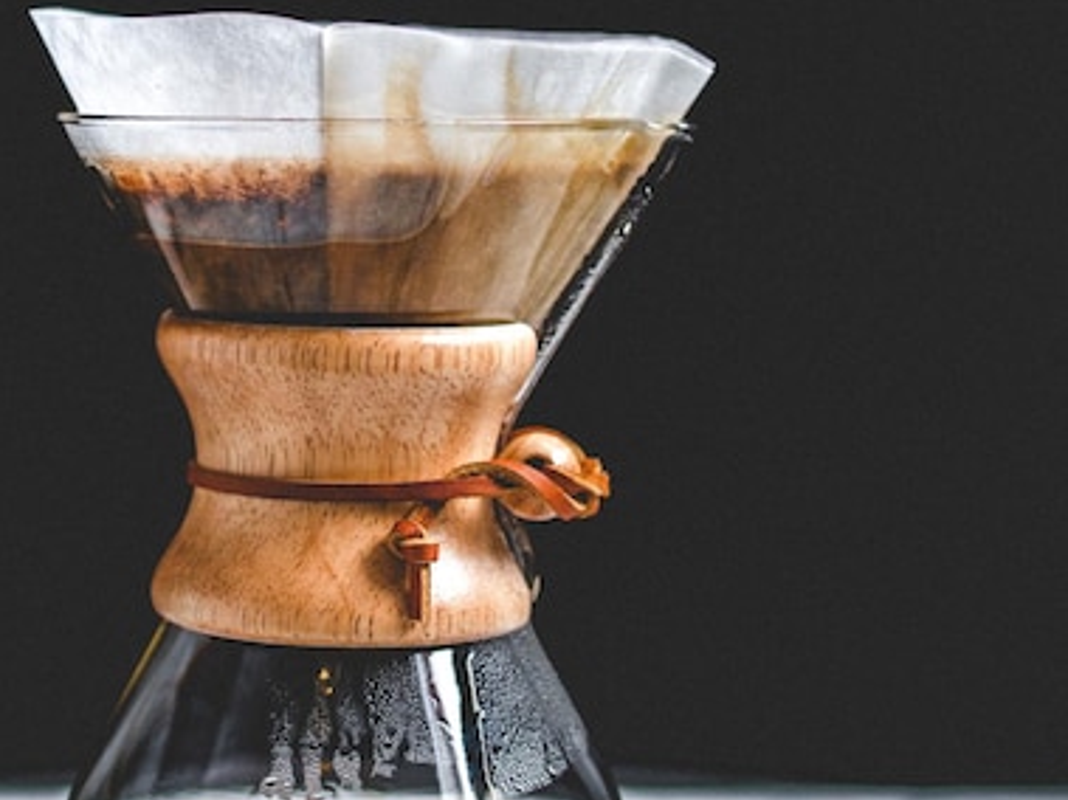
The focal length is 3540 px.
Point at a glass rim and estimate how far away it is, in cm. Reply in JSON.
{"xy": [381, 122], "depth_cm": 76.8}
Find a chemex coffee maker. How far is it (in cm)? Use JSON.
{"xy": [356, 525], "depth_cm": 80.0}
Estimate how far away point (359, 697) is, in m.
0.801
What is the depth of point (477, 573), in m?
0.809
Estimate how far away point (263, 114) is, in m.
0.791
